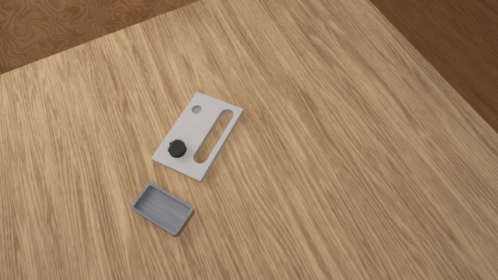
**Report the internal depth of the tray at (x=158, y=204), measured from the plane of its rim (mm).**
8 mm

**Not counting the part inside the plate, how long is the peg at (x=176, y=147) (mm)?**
10 mm

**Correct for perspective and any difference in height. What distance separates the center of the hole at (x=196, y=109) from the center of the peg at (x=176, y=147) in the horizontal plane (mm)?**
80 mm

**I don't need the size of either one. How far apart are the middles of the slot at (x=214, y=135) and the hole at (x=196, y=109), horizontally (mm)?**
61 mm

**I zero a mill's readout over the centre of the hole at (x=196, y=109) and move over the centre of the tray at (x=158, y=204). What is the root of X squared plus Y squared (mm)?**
176 mm

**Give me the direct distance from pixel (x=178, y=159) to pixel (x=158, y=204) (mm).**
76 mm

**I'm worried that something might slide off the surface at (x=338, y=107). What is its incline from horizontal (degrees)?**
0°

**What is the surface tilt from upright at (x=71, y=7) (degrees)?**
0°

